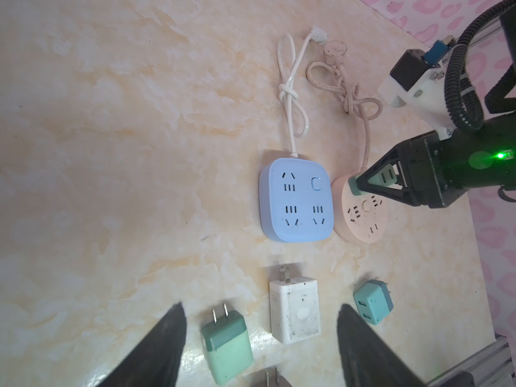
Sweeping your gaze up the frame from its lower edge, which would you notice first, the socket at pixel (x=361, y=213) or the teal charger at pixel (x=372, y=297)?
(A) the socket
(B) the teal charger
(B)
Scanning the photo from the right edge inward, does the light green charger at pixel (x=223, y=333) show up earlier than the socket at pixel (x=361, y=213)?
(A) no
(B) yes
(A)
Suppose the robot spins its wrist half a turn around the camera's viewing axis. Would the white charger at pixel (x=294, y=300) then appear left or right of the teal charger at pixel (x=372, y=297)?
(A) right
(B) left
(A)
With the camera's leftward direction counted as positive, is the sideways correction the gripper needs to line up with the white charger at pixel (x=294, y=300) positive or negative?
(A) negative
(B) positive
(A)
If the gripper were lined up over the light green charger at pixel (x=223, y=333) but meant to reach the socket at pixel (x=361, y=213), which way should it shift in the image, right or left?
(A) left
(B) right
(B)
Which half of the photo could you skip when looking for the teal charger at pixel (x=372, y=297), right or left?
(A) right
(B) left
(B)
